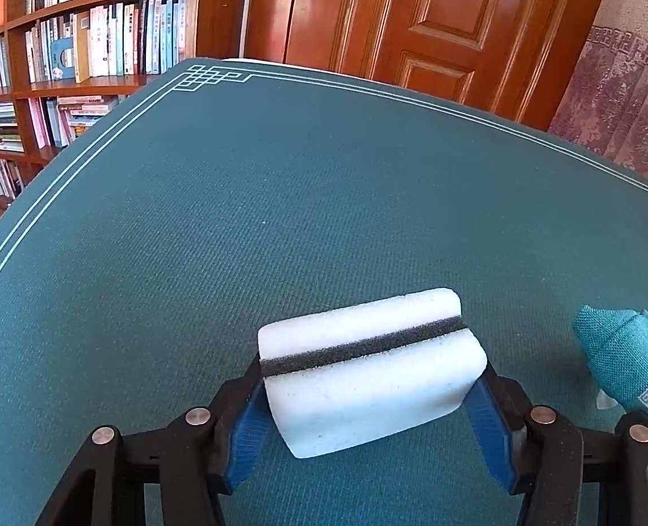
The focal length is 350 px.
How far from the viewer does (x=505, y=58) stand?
67.0 centimetres

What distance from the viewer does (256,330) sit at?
152 millimetres

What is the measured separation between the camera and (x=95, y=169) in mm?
214

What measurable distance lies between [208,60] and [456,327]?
426 mm

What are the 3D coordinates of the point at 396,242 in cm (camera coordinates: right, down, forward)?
(4.1, -1.2, 19.5)

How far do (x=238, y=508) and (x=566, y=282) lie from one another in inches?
8.78

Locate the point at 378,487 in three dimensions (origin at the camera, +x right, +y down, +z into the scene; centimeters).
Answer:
(1.8, 8.5, 11.1)

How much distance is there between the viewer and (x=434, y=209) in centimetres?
21.9

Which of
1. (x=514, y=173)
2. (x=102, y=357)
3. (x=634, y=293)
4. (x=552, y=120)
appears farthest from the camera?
(x=552, y=120)

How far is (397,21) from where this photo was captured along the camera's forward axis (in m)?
0.671

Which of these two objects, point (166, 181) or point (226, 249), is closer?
point (226, 249)

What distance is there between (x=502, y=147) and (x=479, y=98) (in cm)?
60.2

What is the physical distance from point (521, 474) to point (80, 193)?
272 mm

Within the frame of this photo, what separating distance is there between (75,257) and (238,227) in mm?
101

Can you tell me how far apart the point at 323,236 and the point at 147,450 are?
14.4 cm

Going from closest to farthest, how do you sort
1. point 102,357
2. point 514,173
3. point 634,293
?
point 102,357, point 634,293, point 514,173

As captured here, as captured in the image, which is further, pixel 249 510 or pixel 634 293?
pixel 634 293

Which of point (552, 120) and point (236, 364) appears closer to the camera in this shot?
point (236, 364)

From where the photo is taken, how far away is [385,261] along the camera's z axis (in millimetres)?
185

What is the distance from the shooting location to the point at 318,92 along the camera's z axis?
319 millimetres

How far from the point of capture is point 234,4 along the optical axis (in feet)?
2.178

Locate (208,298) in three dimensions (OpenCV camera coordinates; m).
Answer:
(-0.055, 0.017, 0.160)

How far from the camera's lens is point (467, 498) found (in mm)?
107
